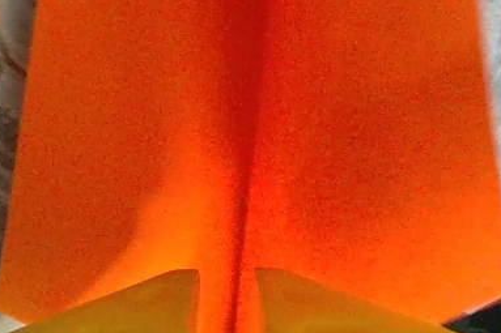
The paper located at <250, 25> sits 51 mm from the gripper's fingertips.
